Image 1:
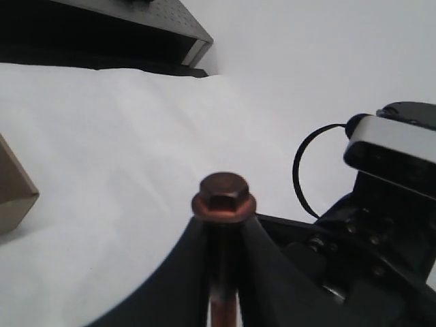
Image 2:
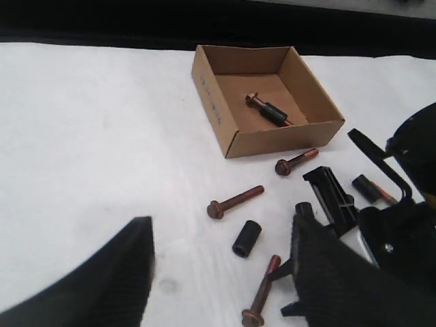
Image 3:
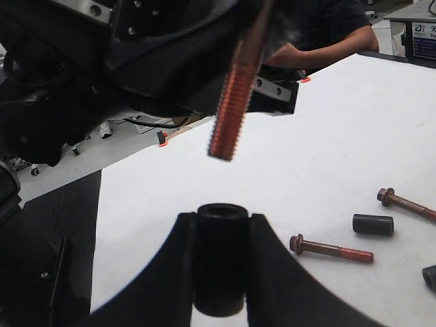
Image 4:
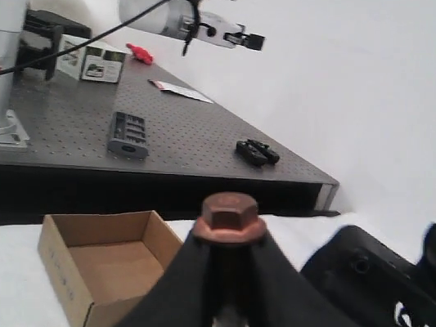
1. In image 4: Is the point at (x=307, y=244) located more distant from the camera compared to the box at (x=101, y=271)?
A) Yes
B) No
A
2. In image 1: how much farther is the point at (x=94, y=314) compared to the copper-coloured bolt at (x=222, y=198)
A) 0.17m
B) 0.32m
A
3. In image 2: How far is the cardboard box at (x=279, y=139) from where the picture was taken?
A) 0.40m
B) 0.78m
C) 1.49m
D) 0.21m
A
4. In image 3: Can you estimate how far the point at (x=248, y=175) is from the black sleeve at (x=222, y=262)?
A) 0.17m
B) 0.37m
B
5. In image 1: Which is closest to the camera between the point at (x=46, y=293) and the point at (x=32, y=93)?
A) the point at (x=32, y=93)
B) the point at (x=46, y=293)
B
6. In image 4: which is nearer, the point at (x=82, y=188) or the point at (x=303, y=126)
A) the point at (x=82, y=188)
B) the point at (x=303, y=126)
A
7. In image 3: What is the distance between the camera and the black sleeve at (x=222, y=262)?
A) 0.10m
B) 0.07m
A
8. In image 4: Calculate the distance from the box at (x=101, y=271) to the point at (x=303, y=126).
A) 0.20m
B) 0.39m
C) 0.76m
C
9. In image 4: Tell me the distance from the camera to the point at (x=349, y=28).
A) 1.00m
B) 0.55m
A
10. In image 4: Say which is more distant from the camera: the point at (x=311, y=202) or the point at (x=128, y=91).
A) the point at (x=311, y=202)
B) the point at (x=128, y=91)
B
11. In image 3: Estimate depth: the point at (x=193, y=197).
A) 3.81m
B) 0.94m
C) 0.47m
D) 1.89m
C
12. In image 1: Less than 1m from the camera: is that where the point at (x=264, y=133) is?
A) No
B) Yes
B
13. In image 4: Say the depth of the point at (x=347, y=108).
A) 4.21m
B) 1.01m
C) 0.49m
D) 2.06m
B
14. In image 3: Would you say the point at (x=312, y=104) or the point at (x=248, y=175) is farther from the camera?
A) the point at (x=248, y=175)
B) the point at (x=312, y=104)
B
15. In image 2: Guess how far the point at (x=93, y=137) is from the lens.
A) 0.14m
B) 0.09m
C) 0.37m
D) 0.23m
C
